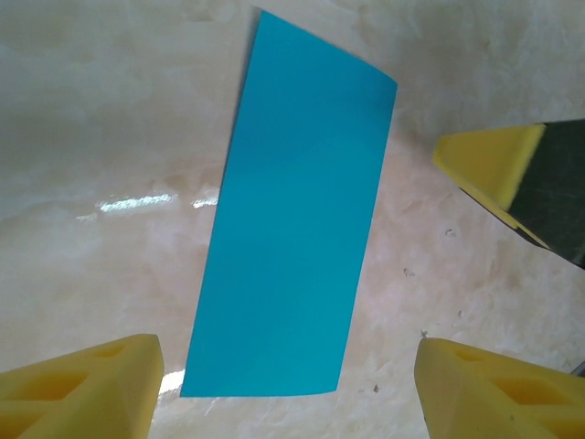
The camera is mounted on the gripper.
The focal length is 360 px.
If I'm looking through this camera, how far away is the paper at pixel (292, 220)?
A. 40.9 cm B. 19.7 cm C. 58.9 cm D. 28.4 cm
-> B. 19.7 cm
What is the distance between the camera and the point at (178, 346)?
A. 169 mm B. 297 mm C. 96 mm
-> A. 169 mm
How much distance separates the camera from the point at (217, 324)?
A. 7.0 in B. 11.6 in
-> A. 7.0 in
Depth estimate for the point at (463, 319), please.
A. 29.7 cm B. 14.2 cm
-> A. 29.7 cm
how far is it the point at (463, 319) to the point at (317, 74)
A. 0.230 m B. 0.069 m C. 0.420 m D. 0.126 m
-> A. 0.230 m
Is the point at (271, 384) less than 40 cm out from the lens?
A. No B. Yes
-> B. Yes
